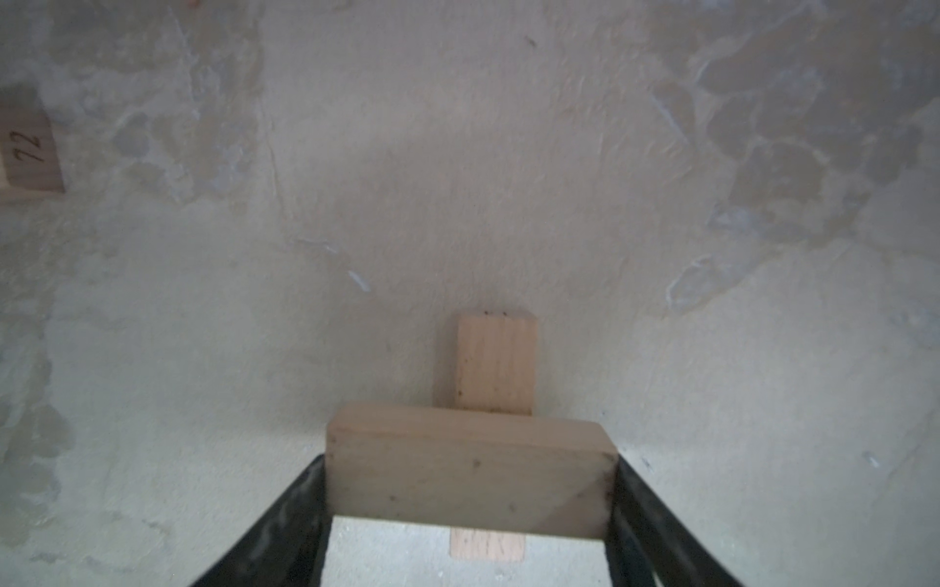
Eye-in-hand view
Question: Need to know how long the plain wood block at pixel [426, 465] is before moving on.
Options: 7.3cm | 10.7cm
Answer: 7.3cm

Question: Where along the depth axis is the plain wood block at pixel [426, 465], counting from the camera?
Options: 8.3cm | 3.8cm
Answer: 8.3cm

